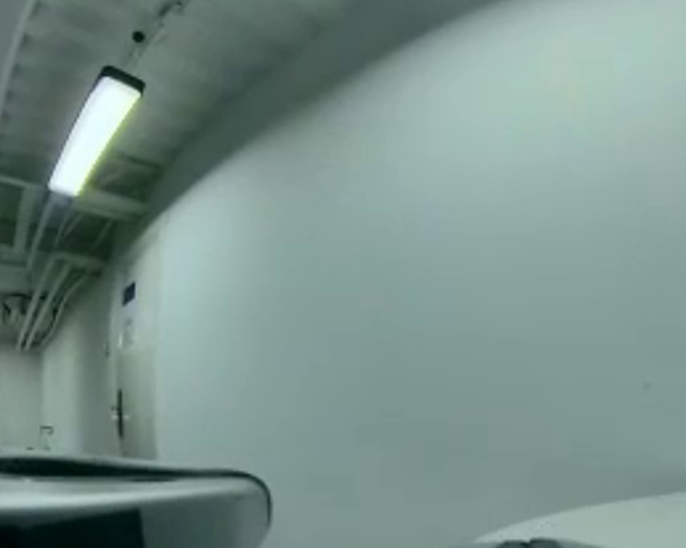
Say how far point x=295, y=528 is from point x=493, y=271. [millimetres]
1102 millimetres.
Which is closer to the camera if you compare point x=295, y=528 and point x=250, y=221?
Point x=295, y=528.
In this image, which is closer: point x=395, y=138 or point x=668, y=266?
Point x=668, y=266.
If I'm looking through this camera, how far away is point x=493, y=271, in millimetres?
904 millimetres.
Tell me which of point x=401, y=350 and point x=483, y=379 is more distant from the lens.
Point x=401, y=350.
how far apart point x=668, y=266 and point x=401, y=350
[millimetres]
702 millimetres.
